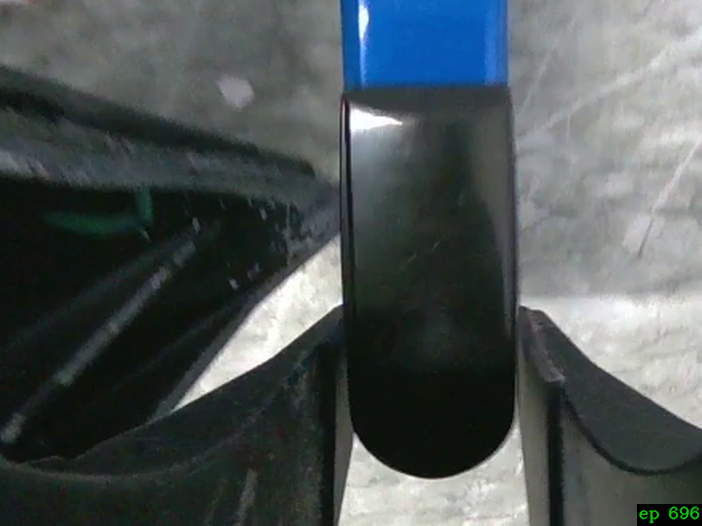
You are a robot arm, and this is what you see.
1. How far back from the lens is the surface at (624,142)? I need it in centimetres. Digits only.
15.3
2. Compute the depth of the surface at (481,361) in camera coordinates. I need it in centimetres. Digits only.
11.3
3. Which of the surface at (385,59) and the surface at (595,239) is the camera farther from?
surface at (595,239)
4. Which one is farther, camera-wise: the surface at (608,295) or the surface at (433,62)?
surface at (608,295)
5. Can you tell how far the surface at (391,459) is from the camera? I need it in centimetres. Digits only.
11.9
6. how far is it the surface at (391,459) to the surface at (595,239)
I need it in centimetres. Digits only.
8.0
